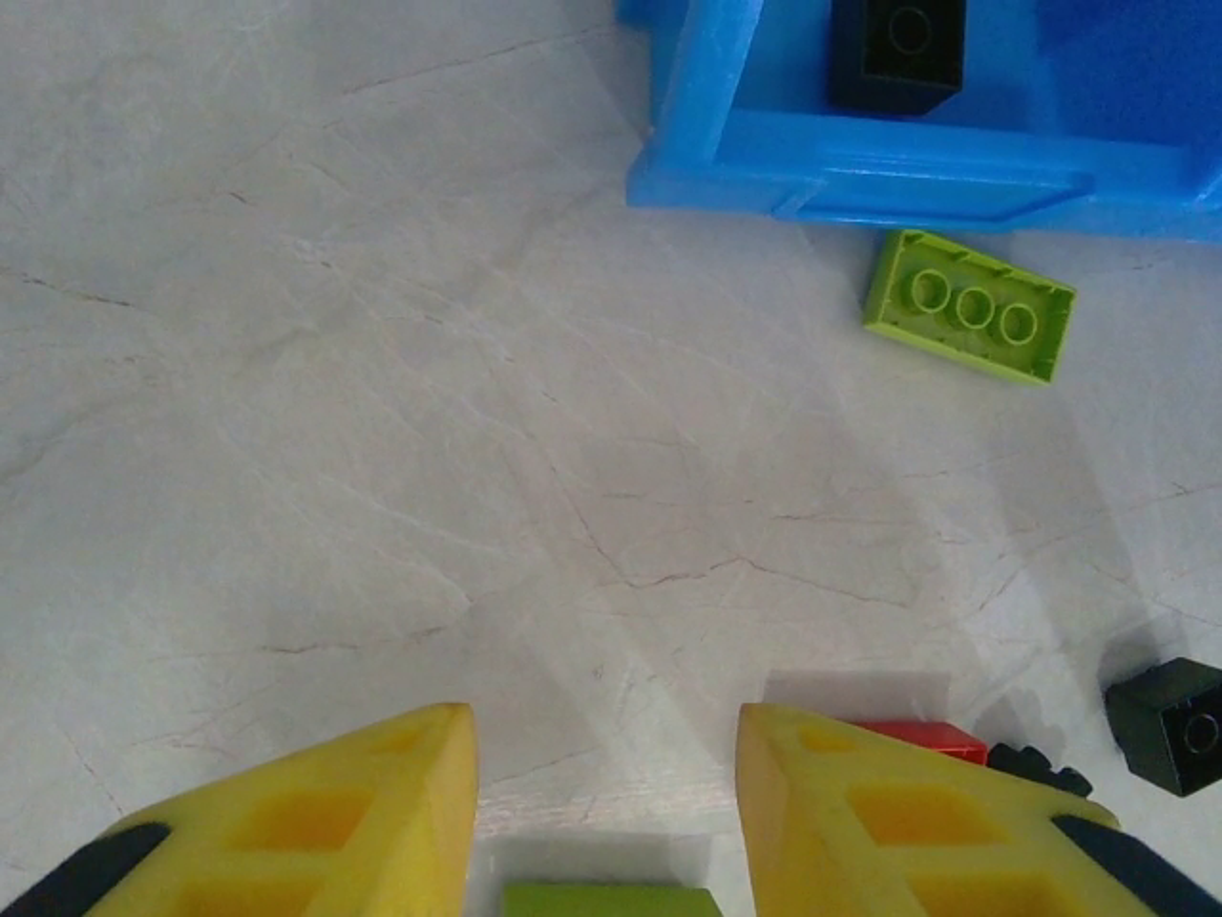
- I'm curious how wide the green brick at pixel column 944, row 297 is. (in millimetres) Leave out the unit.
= 33
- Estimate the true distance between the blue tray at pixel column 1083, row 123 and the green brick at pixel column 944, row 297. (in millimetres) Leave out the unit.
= 66
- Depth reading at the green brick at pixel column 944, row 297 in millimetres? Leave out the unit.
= 226
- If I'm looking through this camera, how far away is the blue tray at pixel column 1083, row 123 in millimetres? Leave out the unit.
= 223
